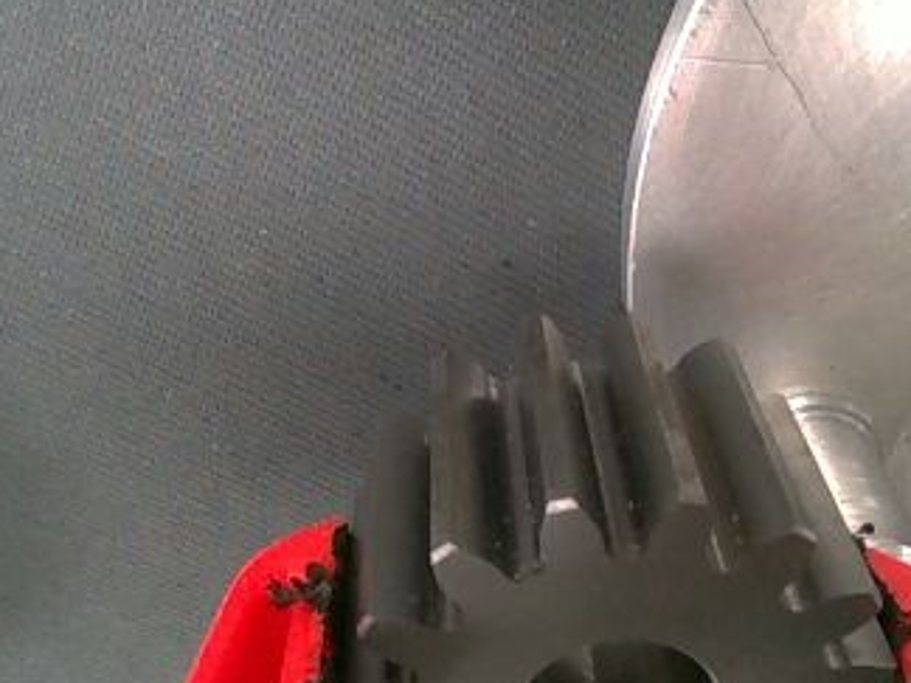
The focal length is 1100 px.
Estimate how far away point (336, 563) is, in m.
0.084
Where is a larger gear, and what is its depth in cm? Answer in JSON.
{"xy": [617, 591], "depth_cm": 7.7}
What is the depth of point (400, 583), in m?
0.080
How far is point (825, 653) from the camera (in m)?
0.080
